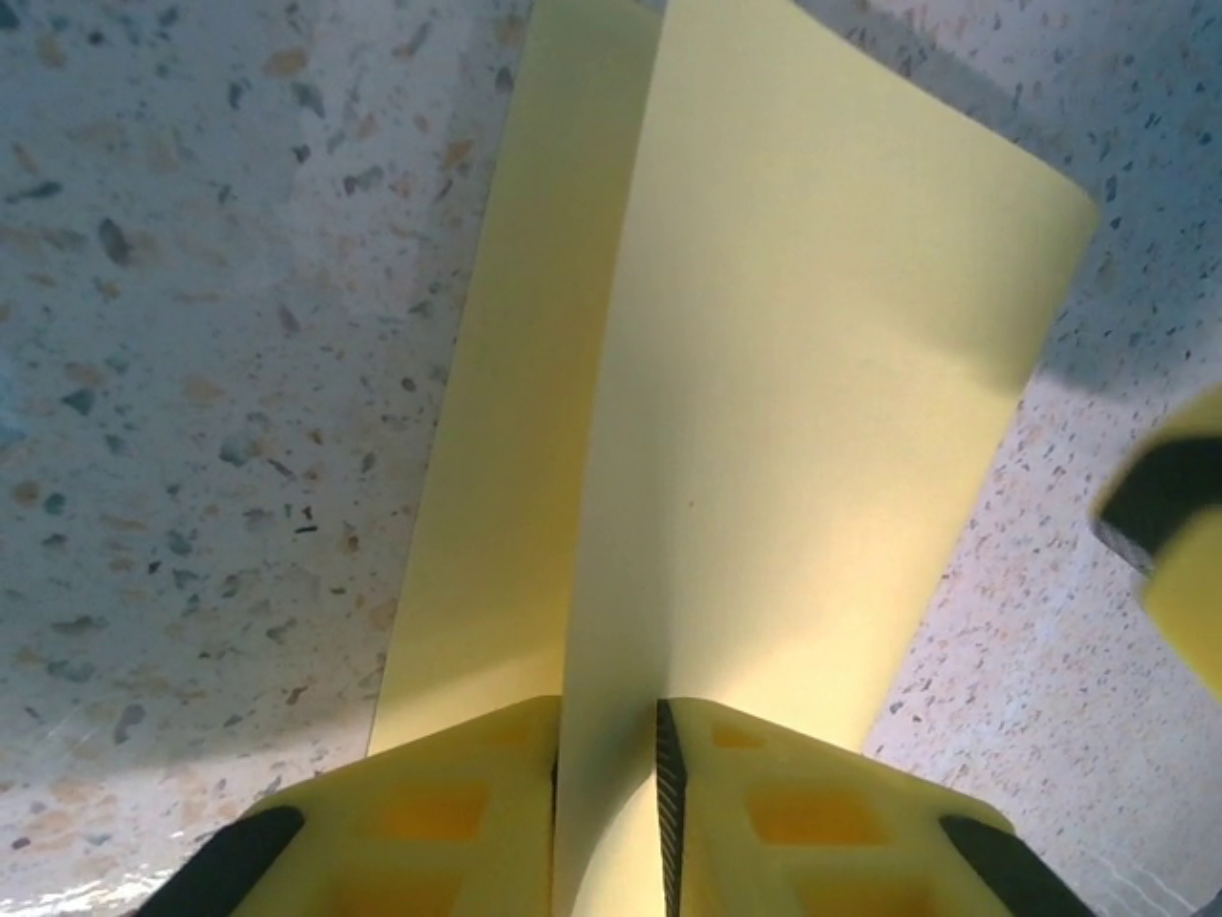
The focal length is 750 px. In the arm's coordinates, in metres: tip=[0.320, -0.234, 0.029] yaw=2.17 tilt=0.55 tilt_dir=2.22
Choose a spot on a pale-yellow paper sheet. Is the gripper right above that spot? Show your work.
Pale-yellow paper sheet: at (829, 276)
Going straight down, the gripper lands at: (620, 730)
Offset right in the picture ≈ 0.030 m
Offset up in the picture ≈ 0.052 m
Picture right, in the arm's axes = (cos(yaw), sin(yaw)) = (cos(2.17), sin(2.17)) = (-0.564, 0.826)
Picture up, in the arm's axes = (-sin(yaw), cos(yaw)) = (-0.826, -0.564)
Move = offset right × picture right + offset up × picture up = 0.030 × (-0.564, 0.826) + 0.052 × (-0.826, -0.564) = (-0.060, -0.005) m
New position = tip + move = (0.320, -0.234) + (-0.060, -0.005) = (0.260, -0.239) m
Distance to move = √((-0.060)² + (-0.005)²) = 0.060 m
Lined up (within 0.02 m)? 0.060 ≥ 0.02, so no
